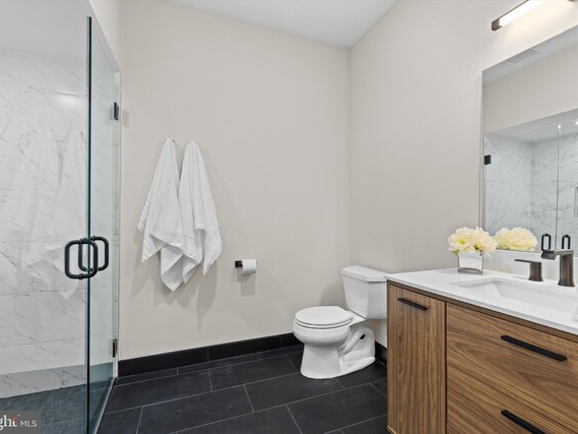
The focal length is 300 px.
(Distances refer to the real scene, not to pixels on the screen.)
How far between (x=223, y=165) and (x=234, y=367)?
1.55 metres

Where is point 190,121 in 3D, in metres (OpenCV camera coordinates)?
(-0.75, -0.73, 2.27)

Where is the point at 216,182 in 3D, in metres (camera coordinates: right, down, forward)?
(-0.57, -0.27, 2.34)

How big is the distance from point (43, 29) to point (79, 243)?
2.73 feet

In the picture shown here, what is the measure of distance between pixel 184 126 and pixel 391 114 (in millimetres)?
1578

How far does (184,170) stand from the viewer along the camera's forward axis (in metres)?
2.17

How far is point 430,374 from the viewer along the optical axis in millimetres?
1218

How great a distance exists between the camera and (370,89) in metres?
2.49

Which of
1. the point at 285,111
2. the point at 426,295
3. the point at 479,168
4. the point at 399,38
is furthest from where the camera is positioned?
the point at 285,111

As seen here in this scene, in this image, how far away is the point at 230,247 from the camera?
7.83 feet

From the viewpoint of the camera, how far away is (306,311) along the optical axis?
7.21ft

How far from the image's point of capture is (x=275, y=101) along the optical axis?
2.53 metres

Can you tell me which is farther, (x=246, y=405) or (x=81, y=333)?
(x=246, y=405)

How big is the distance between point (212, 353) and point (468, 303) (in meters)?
1.92

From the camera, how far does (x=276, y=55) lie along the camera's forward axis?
253cm

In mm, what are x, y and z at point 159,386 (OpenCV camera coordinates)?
(-853, 1124, 1980)

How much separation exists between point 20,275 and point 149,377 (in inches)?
55.7

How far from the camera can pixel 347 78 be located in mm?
2793

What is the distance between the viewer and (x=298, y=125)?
8.55 feet

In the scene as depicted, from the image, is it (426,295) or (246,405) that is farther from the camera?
(246,405)

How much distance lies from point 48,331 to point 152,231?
97 centimetres

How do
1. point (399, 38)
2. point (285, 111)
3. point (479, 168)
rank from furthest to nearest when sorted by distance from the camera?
point (285, 111), point (399, 38), point (479, 168)

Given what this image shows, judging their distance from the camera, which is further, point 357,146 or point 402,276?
point 357,146
